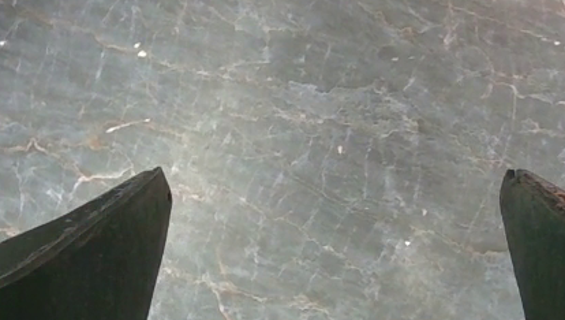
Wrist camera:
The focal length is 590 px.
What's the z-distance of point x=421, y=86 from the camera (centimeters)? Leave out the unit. 40.8
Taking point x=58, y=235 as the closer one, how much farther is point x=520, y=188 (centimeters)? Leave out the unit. 2.6
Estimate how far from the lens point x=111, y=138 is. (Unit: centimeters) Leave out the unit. 44.4
